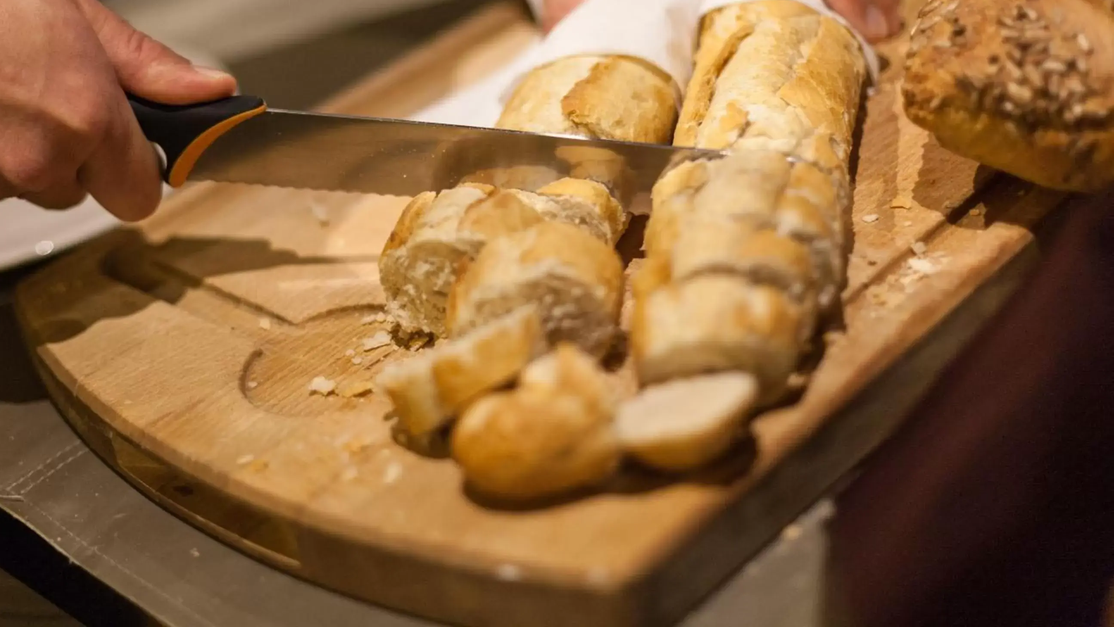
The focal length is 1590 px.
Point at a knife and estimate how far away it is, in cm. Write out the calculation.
Position in the image: (383, 153)
Edges: (145, 133), (719, 153)
Apparent span = √((719 − 145)² + (153 − 133)²) = 574 px
Real span ≈ 23.6 cm
Distance = focal length × real span / apparent span = 1590 × 23.6 / 574 = 65.4 cm
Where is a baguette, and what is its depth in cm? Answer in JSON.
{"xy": [749, 207], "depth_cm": 54.1}
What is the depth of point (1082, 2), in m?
0.579
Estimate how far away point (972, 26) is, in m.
0.583
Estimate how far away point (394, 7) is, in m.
0.975
